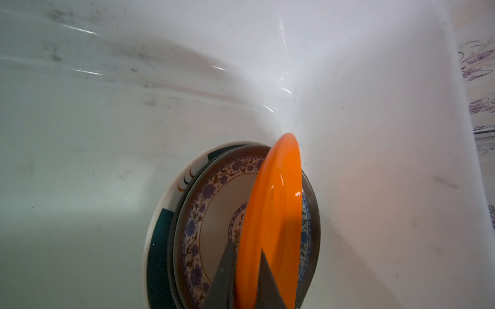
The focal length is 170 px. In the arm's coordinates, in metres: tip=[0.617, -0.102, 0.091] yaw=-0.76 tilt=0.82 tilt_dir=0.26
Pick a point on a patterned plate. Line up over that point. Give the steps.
Patterned plate: at (214, 214)
Where the gripper would land: (210, 229)
Gap right in the picture ~ 0.002 m
Gap up in the picture ~ 0.012 m
Picture right, in the arm's axes = (cos(yaw), sin(yaw)) = (cos(-0.76), sin(-0.76)) = (0.725, -0.689)
Picture up, in the arm's axes = (-sin(yaw), cos(yaw)) = (0.689, 0.725)
Move = gap right * picture right + gap up * picture up = 0.002 * (0.725, -0.689) + 0.012 * (0.689, 0.725) = (0.010, 0.007) m
Target = tip + move = (0.617, -0.102) + (0.010, 0.007) = (0.627, -0.095) m
Length of the move = sqrt(0.010**2 + 0.007**2) = 0.012 m
Lined up before the move (within 0.02 m)? 0.012 < 0.02, so yes
